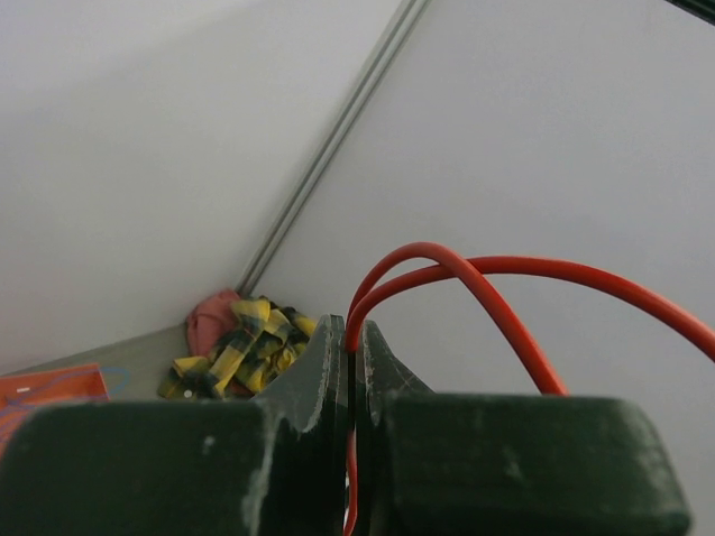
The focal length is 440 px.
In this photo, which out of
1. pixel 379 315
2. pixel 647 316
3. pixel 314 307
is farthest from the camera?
pixel 314 307

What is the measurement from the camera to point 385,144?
812 mm

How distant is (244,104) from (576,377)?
667mm

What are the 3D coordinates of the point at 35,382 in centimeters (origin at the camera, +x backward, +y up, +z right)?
(-61.7, -16.3, -45.6)

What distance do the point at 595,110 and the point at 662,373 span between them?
1.336 ft

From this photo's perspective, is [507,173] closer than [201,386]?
Yes

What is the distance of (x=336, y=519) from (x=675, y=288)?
72.1cm

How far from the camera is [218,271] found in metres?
0.90

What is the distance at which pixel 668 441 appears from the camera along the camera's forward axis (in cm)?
65.6

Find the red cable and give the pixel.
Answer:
(493, 303)

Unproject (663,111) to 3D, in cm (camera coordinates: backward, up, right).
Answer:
(-61.4, 22.1, 43.2)

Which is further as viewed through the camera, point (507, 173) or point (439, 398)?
point (507, 173)

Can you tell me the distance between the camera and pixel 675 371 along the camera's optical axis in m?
0.64

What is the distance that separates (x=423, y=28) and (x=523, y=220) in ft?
1.22

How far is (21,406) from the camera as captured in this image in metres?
0.62

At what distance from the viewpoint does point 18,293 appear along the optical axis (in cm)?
56.8

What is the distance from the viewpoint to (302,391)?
0.08 m

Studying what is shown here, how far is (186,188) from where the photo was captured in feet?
2.19
